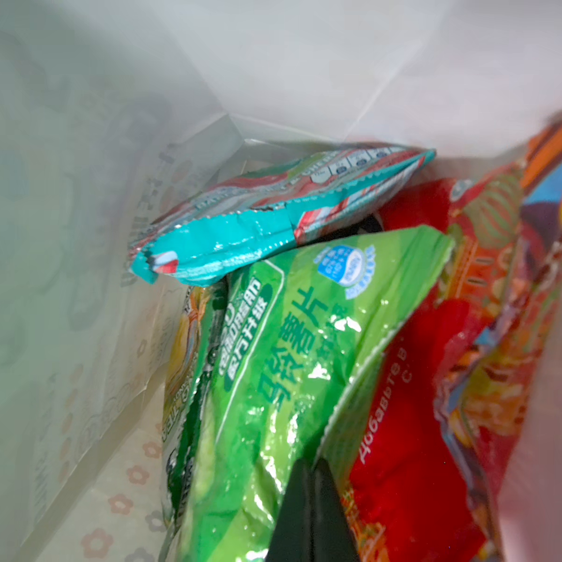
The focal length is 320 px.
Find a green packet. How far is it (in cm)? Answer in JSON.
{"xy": [322, 303], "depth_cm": 8.6}
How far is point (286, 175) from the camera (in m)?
0.13
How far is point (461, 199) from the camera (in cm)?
8.3
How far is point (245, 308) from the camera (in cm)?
10.6
